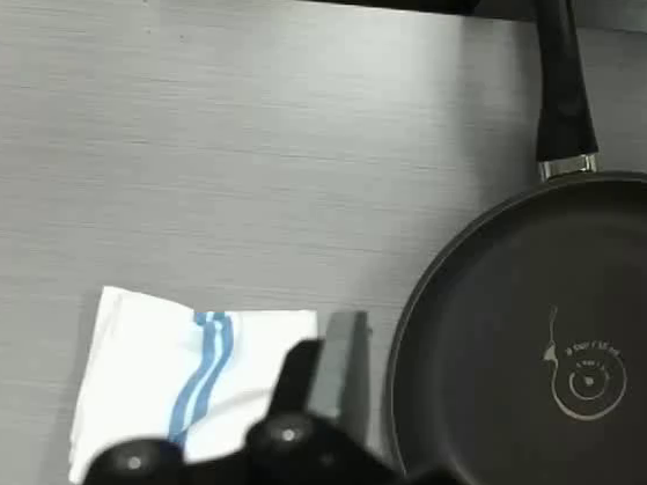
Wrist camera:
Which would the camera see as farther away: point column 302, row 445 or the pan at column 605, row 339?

pan at column 605, row 339

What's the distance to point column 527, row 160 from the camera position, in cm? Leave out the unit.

62.0

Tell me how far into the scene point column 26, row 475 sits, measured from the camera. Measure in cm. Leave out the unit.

68.2

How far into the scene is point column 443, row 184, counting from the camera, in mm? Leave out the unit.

627

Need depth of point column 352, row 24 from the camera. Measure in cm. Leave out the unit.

62.4

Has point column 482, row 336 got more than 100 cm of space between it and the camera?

no

